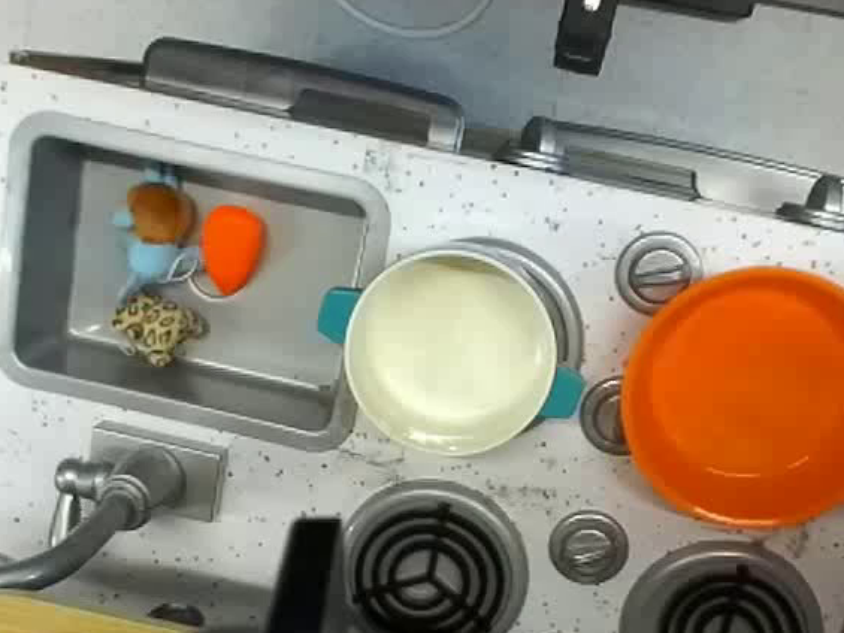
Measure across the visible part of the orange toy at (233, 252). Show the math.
True span ~ 6.0 cm
Opposite edges: (233, 206), (233, 294)
Span in the image = 294 - 206 = 88 px
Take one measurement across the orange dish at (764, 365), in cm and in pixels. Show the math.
True span ~ 15.7 cm
Opposite edges: (761, 267), (761, 526)
Span in the image = 526 - 267 = 259 px
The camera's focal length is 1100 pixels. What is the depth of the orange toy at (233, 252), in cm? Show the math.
Distance from the camera = focal length * true span / span in the image = 1100 * 6.0 / 88 = 75.0 cm
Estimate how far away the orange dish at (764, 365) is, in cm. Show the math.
Distance from the camera = focal length * true span / span in the image = 1100 * 15.7 / 259 = 66.7 cm
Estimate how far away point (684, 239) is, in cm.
66.3
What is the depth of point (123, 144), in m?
0.703
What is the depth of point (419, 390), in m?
0.688
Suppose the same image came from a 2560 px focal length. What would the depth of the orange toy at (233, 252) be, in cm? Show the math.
Distance from the camera = focal length * true span / span in the image = 2560 * 6.0 / 88 = 174.5 cm
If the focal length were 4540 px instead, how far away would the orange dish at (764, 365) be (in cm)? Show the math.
Distance from the camera = focal length * true span / span in the image = 4540 * 15.7 / 259 = 275.2 cm
